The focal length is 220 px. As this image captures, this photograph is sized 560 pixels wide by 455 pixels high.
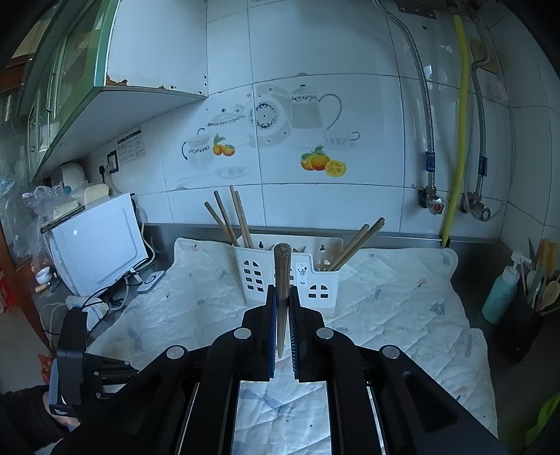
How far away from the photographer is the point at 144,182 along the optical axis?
0.618 meters

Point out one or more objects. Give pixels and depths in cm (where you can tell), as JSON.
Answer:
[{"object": "holder", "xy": [295, 273]}, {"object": "white microwave", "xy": [95, 242], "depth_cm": 44.8}]

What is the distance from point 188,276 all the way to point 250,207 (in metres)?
0.255

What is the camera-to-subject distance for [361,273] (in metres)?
0.477

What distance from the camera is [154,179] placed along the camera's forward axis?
0.598m

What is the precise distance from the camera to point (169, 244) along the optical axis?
26.55 inches

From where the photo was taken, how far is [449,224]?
381 mm

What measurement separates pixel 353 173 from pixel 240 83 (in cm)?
33.8

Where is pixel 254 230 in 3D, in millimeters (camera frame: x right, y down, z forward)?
(-61, -19, 541)

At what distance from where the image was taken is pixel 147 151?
562 mm

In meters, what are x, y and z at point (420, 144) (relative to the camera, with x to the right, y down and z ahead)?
(0.299, -0.200, 0.354)

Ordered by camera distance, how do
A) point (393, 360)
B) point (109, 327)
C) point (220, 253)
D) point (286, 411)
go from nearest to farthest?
point (393, 360)
point (286, 411)
point (109, 327)
point (220, 253)

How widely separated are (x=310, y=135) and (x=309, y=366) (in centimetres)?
44.9

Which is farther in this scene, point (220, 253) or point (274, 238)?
point (220, 253)

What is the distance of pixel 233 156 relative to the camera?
1.620 feet

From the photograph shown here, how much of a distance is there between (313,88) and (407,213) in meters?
0.344

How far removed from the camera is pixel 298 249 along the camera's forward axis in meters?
0.413

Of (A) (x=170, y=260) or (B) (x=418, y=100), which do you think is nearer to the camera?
(B) (x=418, y=100)
